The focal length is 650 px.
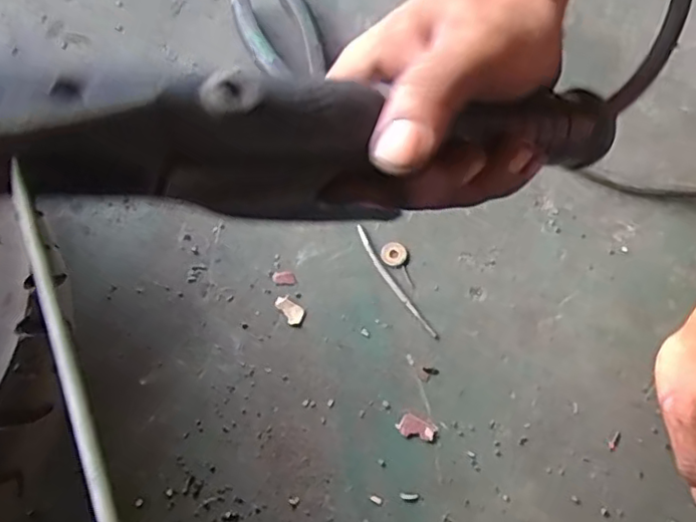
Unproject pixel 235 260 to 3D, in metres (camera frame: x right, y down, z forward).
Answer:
(-0.078, 0.000, 0.444)

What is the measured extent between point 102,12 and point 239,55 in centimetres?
11.5

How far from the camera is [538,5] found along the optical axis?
0.25m

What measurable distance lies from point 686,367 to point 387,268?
194 mm

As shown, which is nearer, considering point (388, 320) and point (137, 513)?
point (137, 513)

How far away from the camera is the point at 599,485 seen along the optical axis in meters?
0.41

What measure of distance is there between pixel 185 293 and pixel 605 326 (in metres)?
0.28

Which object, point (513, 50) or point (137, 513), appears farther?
point (137, 513)

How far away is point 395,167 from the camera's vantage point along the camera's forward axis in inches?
8.73

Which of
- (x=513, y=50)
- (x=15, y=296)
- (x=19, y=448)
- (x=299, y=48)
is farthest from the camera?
(x=299, y=48)

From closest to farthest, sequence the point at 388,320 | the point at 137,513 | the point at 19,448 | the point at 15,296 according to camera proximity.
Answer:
the point at 19,448 < the point at 15,296 < the point at 137,513 < the point at 388,320

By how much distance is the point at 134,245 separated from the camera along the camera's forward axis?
1.401 ft

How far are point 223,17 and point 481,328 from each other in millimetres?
312

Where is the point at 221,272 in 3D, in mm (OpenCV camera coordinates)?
(-87, 8, 440)

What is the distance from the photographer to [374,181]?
0.24 meters

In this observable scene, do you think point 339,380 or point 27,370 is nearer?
point 27,370

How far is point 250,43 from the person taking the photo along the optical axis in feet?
1.58

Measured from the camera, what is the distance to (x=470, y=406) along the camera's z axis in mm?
422

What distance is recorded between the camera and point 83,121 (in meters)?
0.18

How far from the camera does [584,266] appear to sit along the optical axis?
1.502 feet

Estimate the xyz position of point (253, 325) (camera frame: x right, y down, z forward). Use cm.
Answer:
(-6.3, 4.3, 43.0)

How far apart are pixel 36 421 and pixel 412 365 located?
23.1 cm

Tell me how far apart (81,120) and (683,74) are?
1.590ft
